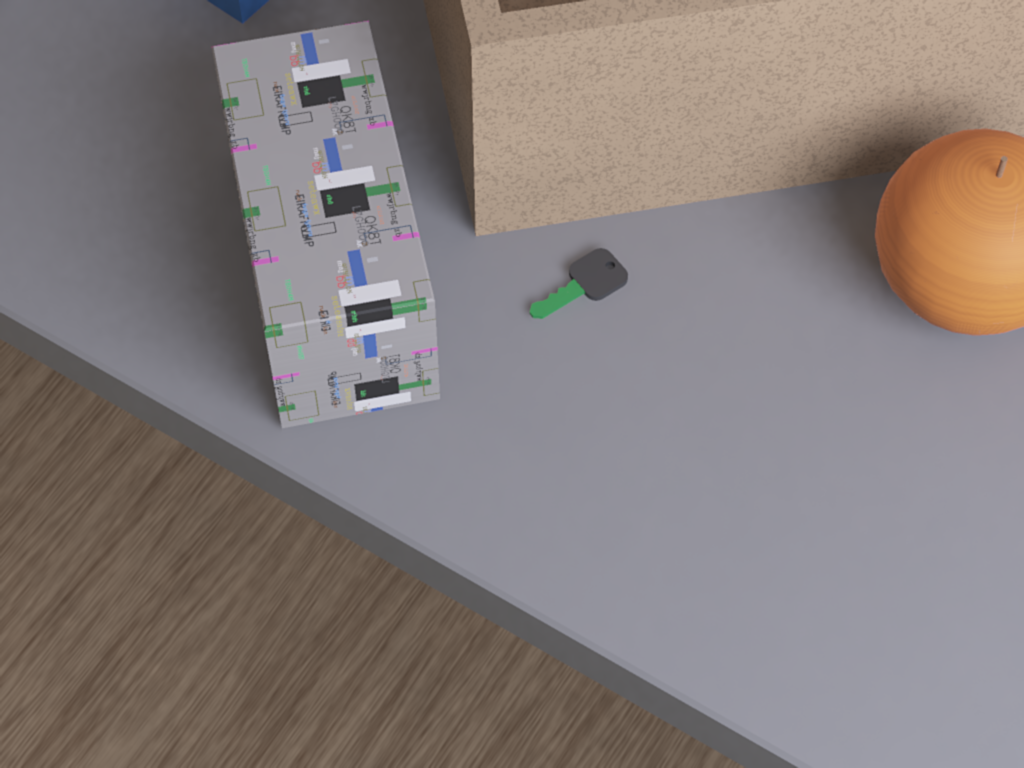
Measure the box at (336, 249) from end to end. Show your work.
Physical span ≈ 15.2 cm
Endpoints: (296, 33), (367, 412)
Apparent span = sqrt((367 - 296)^2 + (412 - 33)^2) = 386 px
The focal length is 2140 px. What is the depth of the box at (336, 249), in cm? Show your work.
Depth = focal length * physical span / apparent span = 2140 * 15.2 / 386 = 84.3 cm
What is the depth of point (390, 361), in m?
0.810
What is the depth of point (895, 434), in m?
0.835
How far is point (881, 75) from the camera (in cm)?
84.2
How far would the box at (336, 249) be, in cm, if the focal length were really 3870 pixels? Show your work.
Depth = focal length * physical span / apparent span = 3870 * 15.2 / 386 = 152.4 cm
